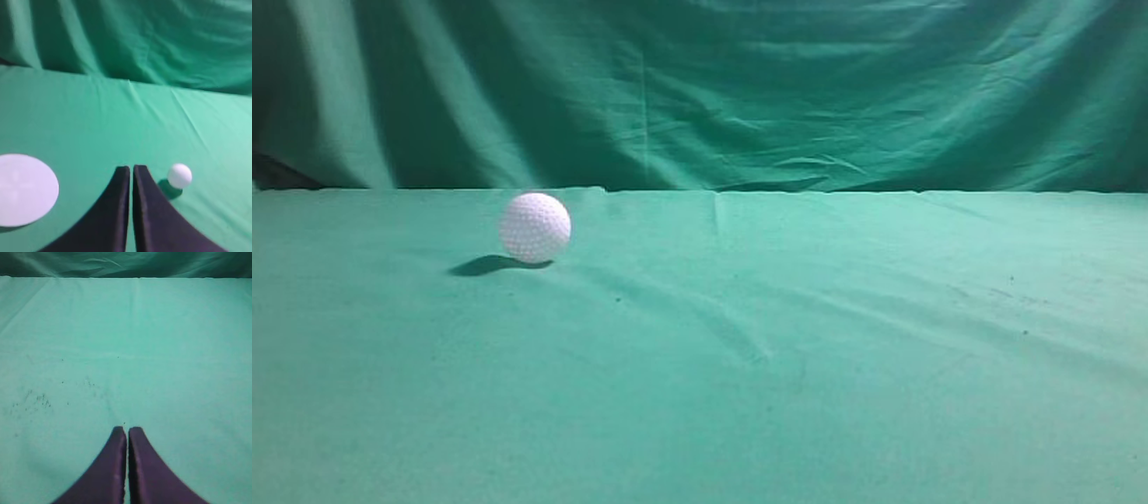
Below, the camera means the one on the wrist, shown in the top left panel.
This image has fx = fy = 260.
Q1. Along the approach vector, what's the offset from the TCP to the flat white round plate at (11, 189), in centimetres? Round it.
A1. 19 centimetres

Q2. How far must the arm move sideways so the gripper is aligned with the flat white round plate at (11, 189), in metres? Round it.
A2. left by 0.16 metres

